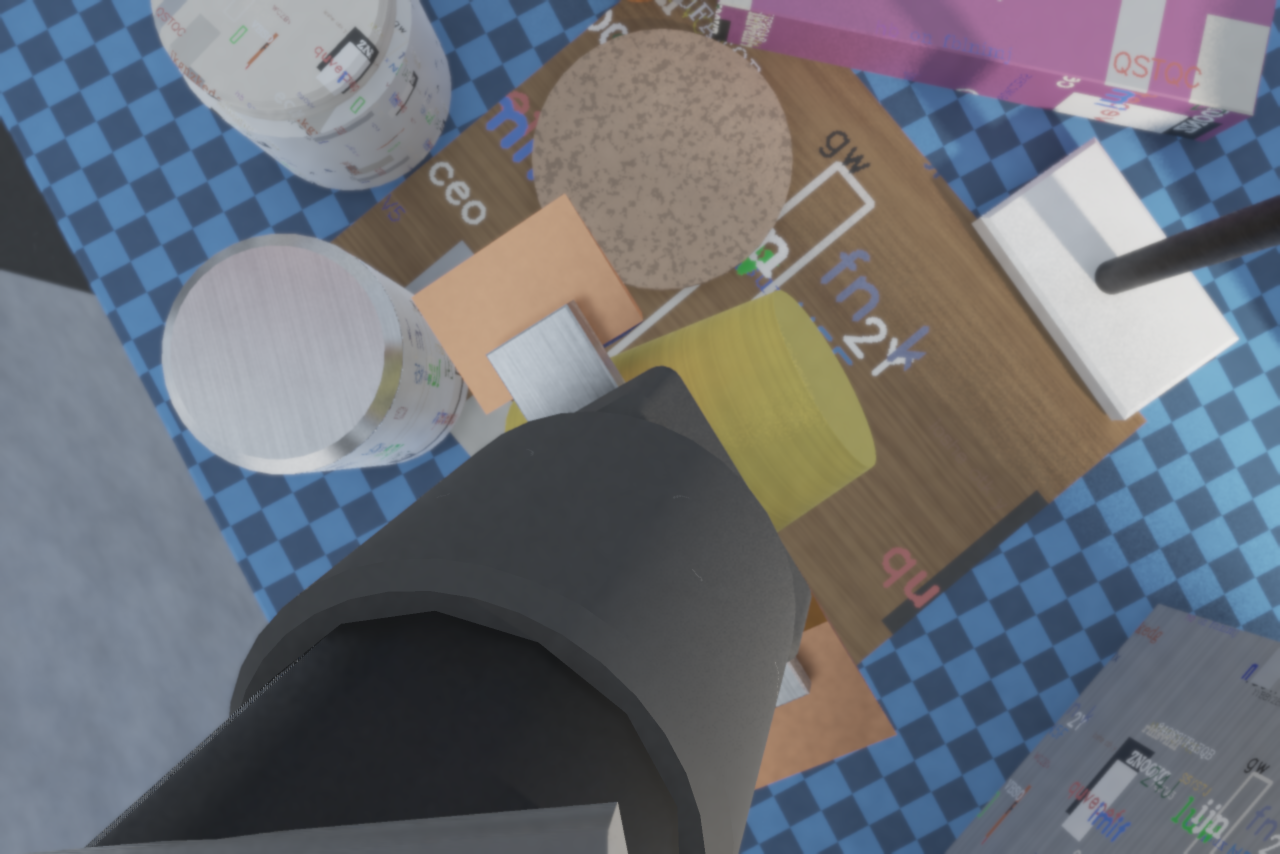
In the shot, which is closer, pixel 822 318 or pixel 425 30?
pixel 425 30

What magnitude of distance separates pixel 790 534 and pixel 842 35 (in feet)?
0.60

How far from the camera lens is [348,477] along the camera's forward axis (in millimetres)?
412

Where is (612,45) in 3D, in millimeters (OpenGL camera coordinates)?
(-10, 146, -410)

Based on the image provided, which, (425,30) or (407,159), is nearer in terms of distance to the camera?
(425,30)

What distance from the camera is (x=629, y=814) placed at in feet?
0.40

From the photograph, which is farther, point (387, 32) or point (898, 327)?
point (898, 327)

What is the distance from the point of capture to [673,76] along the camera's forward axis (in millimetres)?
410

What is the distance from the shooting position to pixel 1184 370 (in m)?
0.40

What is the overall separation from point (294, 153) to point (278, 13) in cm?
5.1

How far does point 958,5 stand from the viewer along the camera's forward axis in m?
0.38

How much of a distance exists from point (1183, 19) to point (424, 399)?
0.969 feet

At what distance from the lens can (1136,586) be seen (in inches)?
16.22

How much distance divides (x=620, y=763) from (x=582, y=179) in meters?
0.32

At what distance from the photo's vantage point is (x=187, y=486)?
3.579 ft

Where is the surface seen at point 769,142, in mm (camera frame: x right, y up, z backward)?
(49, 108, -409)

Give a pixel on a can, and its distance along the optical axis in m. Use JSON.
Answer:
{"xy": [306, 360], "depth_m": 0.290}

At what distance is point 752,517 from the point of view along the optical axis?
18.5cm
